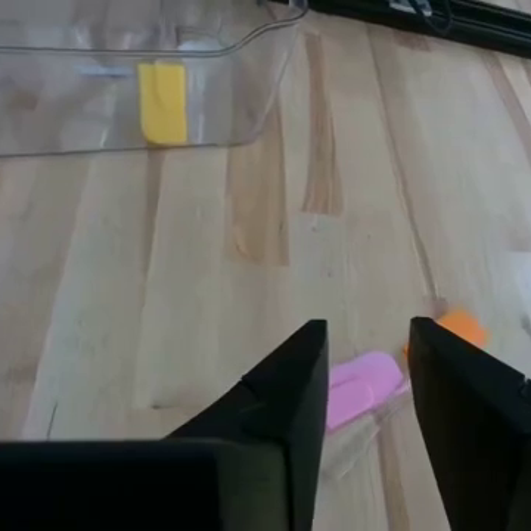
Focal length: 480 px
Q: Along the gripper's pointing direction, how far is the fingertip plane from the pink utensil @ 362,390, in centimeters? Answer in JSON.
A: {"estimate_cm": 13.9}
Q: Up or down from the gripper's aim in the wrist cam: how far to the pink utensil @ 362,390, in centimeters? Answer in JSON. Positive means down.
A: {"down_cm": 11.0}
